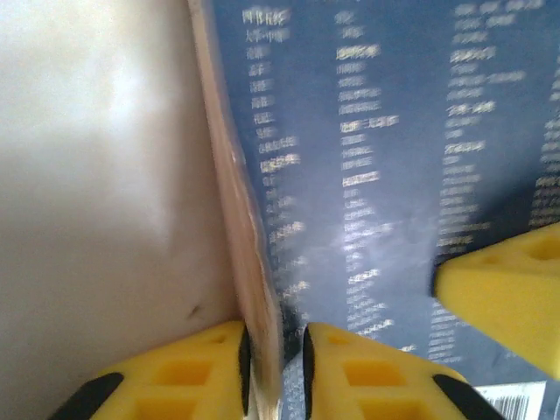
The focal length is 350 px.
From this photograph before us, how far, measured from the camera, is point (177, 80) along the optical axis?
69mm

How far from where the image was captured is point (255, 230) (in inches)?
2.92

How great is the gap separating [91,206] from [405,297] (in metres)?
0.08

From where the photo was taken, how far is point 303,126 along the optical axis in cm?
7.4

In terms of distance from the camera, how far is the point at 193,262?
81mm

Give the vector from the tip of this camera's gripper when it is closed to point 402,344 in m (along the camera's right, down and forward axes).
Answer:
(0.039, 0.007, 0.013)

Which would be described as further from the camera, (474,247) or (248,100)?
(474,247)

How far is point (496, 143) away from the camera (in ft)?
0.28

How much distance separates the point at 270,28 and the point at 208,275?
2.20 inches

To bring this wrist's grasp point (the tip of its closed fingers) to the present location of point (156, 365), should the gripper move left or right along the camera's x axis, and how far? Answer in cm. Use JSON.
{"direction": "left", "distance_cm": 2.4}

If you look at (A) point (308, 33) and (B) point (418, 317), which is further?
(B) point (418, 317)

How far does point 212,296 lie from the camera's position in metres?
0.09

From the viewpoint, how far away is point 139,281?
0.07 m

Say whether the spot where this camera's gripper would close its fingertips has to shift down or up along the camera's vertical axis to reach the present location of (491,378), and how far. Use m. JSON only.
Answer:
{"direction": "down", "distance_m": 0.026}

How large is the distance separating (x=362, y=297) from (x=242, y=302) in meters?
0.03

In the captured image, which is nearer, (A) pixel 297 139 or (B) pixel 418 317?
(A) pixel 297 139

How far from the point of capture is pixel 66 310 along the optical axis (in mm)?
64

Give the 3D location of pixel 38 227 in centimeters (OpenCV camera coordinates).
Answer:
(-4.1, 0.2, 5.9)

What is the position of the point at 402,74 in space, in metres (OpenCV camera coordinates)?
(0.028, -0.031, 0.076)

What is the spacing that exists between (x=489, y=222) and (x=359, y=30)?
6.4cm

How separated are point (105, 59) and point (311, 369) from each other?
0.239 ft

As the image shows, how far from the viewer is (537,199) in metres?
0.10

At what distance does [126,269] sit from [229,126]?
36 mm

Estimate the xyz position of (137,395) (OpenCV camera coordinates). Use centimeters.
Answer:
(-2.3, 3.1, 5.8)

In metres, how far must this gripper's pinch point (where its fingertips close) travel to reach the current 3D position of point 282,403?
0.02
